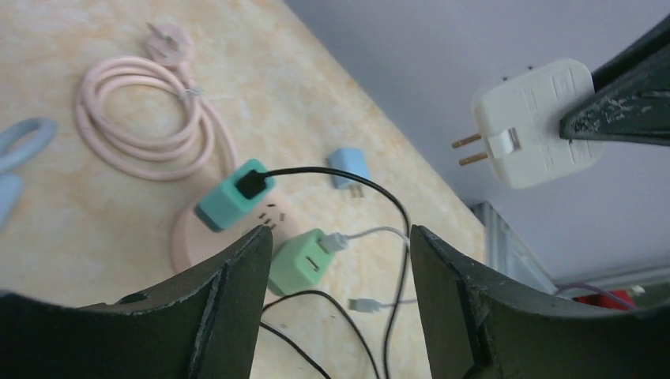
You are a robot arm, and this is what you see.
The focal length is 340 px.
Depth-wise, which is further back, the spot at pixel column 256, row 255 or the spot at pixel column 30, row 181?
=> spot at pixel column 30, row 181
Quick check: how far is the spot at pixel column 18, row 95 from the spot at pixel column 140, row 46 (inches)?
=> 4.2
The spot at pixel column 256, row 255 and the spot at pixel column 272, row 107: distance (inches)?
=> 11.3
